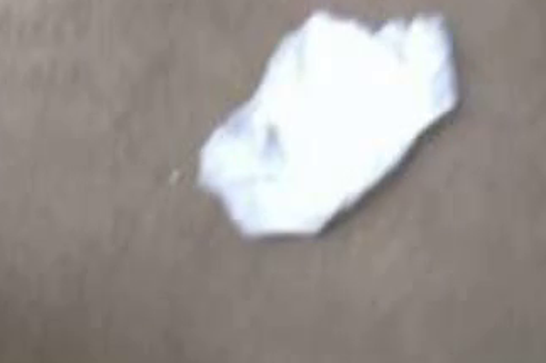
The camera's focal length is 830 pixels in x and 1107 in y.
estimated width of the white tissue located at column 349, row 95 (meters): 0.07
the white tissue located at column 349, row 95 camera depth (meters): 0.37
